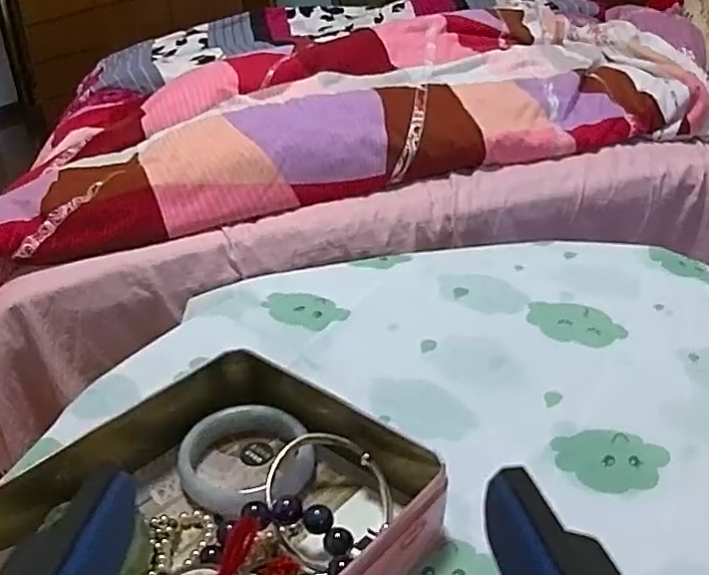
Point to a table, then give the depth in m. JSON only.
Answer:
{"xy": [670, 397], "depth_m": 0.326}

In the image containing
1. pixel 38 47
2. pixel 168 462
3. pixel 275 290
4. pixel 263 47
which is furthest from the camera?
pixel 38 47

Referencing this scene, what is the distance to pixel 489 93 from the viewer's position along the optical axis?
1101mm

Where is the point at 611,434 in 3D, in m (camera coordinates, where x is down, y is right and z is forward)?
(0.079, 0.144, 0.311)

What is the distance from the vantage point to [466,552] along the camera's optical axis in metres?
0.261

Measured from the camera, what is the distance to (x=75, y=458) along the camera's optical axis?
270 mm

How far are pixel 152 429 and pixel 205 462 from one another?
0.116 feet

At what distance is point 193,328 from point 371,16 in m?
1.973

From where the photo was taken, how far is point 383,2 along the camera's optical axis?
120.28 inches

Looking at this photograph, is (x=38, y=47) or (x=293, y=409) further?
(x=38, y=47)

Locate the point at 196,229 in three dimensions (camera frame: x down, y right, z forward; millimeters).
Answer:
(-88, -235, 896)

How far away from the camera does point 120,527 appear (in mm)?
97

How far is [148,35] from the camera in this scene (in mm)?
2915

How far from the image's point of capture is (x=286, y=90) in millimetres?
1104

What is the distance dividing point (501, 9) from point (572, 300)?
134.6cm

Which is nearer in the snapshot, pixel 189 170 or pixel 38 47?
pixel 189 170

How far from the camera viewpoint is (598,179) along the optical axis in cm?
103.2

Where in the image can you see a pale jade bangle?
(243, 448)

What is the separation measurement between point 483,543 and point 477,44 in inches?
50.27
